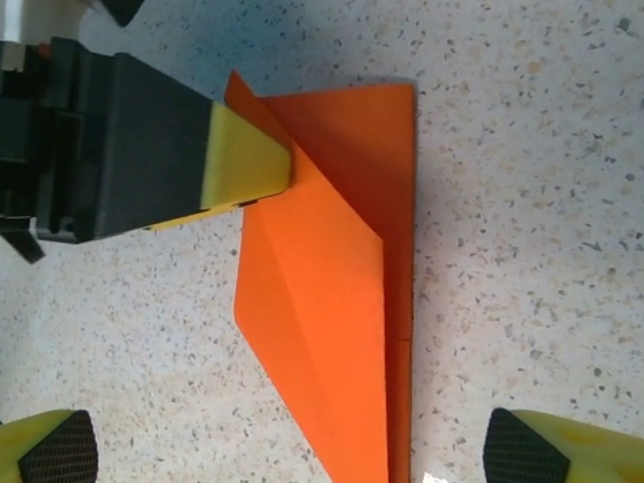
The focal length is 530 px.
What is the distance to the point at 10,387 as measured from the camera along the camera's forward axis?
41.3 cm

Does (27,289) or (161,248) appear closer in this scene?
(161,248)

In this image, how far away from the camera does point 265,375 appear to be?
0.245 metres

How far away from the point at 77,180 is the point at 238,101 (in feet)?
0.295

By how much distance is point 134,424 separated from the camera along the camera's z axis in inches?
11.98

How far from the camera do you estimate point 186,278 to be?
0.936 ft

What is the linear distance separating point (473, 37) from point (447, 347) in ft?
0.371

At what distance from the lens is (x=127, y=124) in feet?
0.536

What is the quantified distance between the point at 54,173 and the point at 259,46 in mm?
137

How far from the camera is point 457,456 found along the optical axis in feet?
0.615

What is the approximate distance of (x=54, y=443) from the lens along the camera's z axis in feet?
0.250

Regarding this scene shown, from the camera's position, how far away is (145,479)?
0.293 m

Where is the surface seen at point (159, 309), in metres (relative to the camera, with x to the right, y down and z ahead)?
(-0.093, 0.039, 0.298)

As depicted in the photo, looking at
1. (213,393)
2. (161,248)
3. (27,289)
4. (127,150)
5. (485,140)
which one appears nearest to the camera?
(127,150)

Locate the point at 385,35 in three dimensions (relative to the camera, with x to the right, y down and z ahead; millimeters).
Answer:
(26, -85, 220)

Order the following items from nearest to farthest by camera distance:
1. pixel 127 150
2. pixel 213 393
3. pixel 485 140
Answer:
pixel 127 150 < pixel 485 140 < pixel 213 393

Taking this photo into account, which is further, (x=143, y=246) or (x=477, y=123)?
(x=143, y=246)

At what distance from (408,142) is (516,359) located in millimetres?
87

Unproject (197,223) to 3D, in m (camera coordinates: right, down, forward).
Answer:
(-0.068, -0.010, 0.283)

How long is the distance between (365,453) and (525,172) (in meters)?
0.118

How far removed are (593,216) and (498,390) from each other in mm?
64

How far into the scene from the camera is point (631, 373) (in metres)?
0.159

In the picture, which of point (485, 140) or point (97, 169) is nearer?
point (97, 169)
